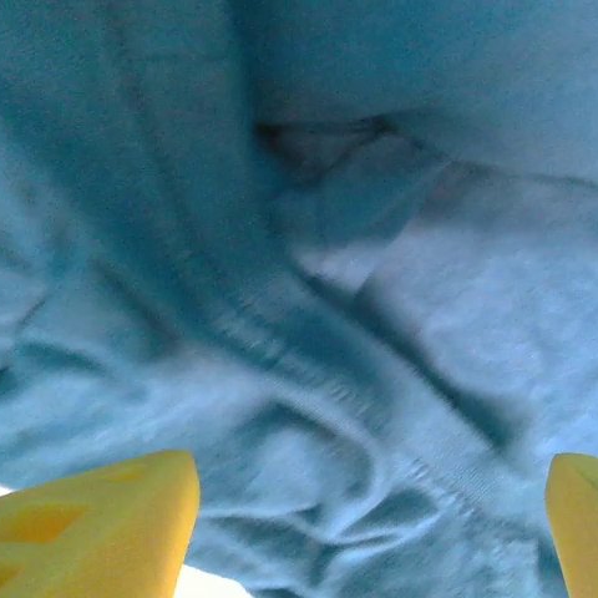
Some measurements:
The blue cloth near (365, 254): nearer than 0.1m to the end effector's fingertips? yes
